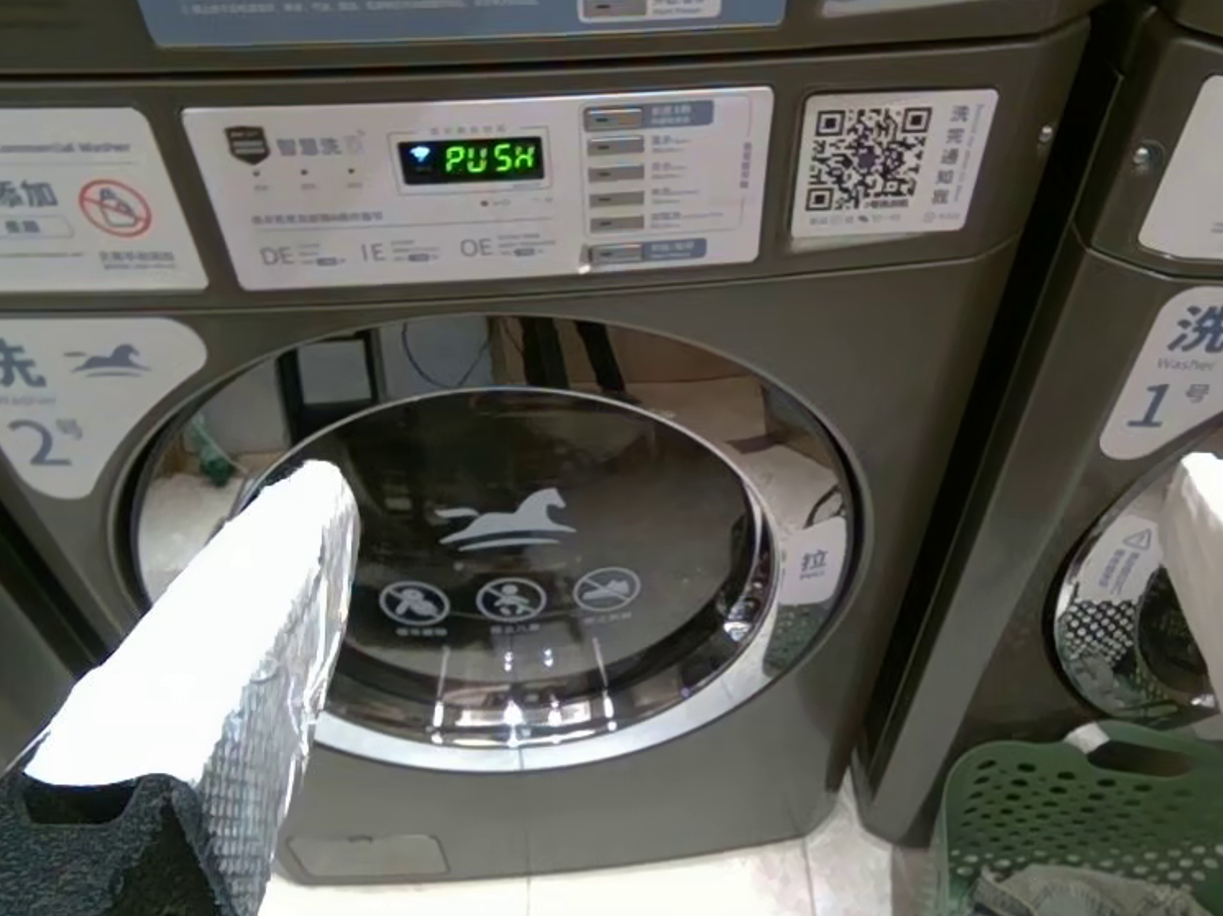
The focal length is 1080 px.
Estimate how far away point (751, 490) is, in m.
0.782
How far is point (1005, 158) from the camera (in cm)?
58.6
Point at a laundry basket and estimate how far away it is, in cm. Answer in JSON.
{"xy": [1039, 810], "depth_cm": 112.3}
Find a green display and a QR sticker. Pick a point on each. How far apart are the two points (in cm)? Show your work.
Green display: pixel (442, 161), depth ≈ 53.4 cm
QR sticker: pixel (893, 145), depth ≈ 56.5 cm
Difference in the image plane ≈ 23.2 cm
Depth difference = 56.5 - 53.4 = 3.1 cm
Total distance = √(difference in the image plane² + depth difference²) = √(23.2² + 3.1²) = 23.4 cm
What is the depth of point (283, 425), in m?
0.676
